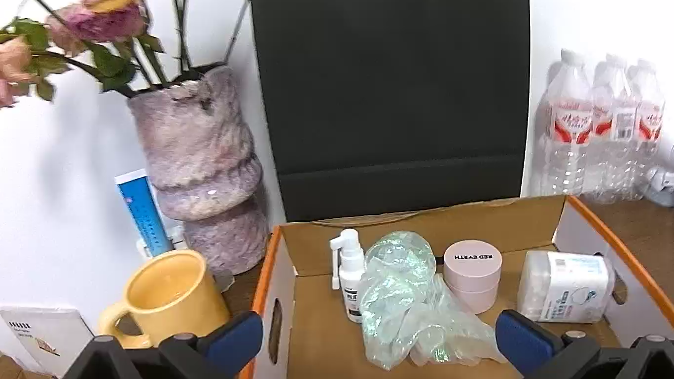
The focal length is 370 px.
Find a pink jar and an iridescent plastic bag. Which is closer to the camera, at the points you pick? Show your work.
Pink jar: pixel (472, 264), depth ~ 32.6 cm
Iridescent plastic bag: pixel (411, 313), depth ~ 27.6 cm
Compare the depths: 27.6 < 32.6
Answer: iridescent plastic bag
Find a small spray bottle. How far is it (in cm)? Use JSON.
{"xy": [346, 244], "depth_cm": 30.1}
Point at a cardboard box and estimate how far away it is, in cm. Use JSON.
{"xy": [310, 364], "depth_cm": 30.6}
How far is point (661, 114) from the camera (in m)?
0.408
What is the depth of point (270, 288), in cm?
30.7
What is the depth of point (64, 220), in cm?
47.7
